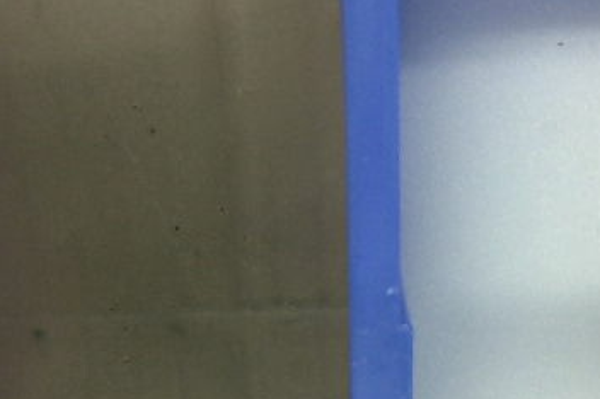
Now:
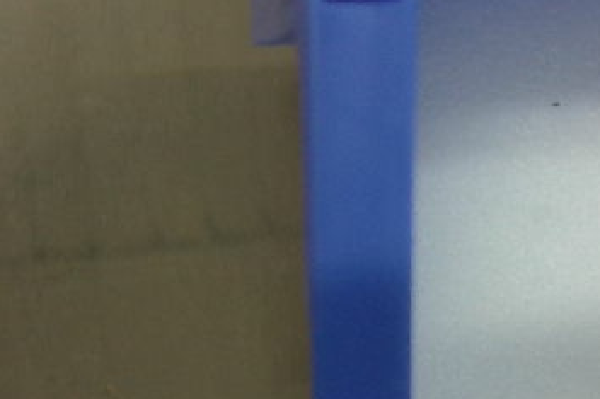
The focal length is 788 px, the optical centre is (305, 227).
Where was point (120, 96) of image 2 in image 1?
hidden
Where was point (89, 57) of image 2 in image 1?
[335, 136]
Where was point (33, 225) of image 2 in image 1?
[274, 276]
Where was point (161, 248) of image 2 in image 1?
hidden
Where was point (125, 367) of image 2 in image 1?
out of view
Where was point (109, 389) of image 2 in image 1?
out of view
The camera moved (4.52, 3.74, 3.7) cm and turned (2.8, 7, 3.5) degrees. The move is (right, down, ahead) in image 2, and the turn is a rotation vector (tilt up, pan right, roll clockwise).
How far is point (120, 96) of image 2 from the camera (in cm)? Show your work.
Same point in image 1: hidden, so can't triangulate
Depth ~ 26.8 cm
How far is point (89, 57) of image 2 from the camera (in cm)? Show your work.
Same point in image 1: (335, 136)
Lens distortion: small
Corrected for the turn = (335, 136) rotated by (-2.8, -7, -3.5) degrees = (234, 176)
Shift in x = 234 - 89 = 145 px
Pixels from centre = 234 - 305 = -71 px
Depth = (focal length * move right - pixels from centre * move ahead) / shift = (788 * 4.52 - (-71) * 3.7) / 145 = (3561.76 - (-262.7)) / 145 = 3824.46 / 145 = 26.4 cm
